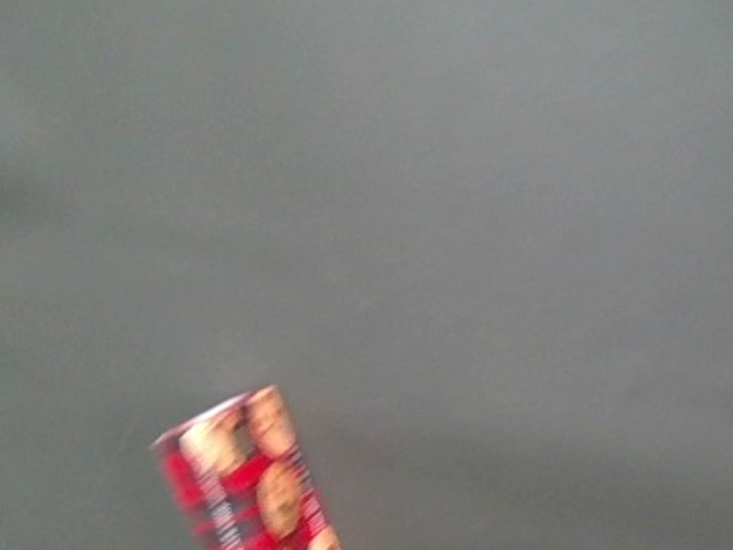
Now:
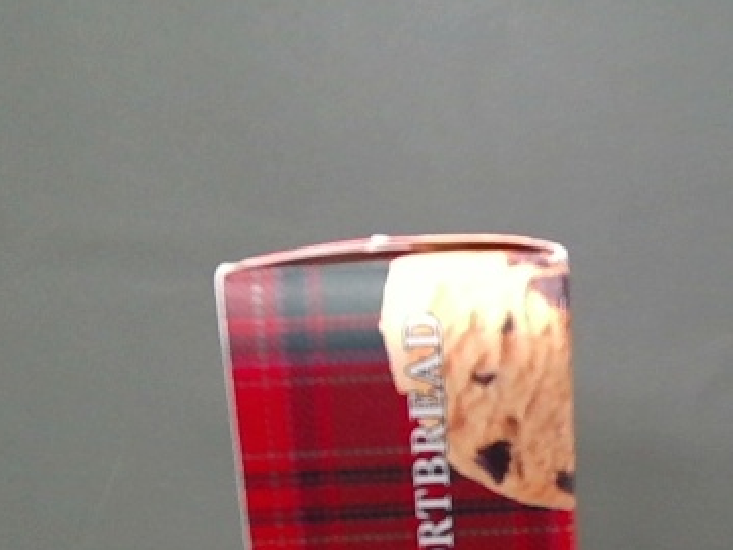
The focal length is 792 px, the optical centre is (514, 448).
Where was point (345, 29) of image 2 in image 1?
[344, 75]
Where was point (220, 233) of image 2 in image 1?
[235, 228]
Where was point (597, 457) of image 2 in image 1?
[523, 451]
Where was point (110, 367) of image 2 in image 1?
[141, 329]
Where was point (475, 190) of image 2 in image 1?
[439, 212]
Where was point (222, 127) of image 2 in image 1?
[244, 145]
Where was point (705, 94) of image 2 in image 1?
[634, 149]
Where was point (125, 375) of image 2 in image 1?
[152, 336]
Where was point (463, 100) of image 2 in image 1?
[434, 139]
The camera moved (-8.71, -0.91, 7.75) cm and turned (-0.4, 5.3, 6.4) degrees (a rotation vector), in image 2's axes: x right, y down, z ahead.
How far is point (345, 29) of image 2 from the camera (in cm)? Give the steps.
In image 1: (344, 75)
Lens distortion: small
Corrected for the turn = (344, 75) rotated by (0.4, -5.3, -6.4) degrees = (222, 84)
Disparity in x = 222 - 345 = -123 px
Pixels from centre = 222 - 514 = -292 px
Depth = (focal length * move right - pixels from centre * move ahead) / disparity = (792 * (-8.71) - (-292) * 7.75) / (-123) = (-6898.32 - (-2263)) / (-123) = -4635.32 / (-123) = 37.7 cm
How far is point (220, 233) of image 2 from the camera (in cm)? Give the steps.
In image 1: (235, 228)
Lens distortion: small
Corrected for the turn = (235, 228) rotated by (0.4, -5.3, -6.4) degrees = (125, 251)
Disparity in x = 125 - 220 = -95 px
Pixels from centre = 125 - 514 = -389 px
Depth = (focal length * move right - pixels from centre * move ahead) / disparity = (792 * (-8.71) - (-389) * 7.75) / (-95) = (-6898.32 - (-3014.75)) / (-95) = -3883.57 / (-95) = 40.9 cm
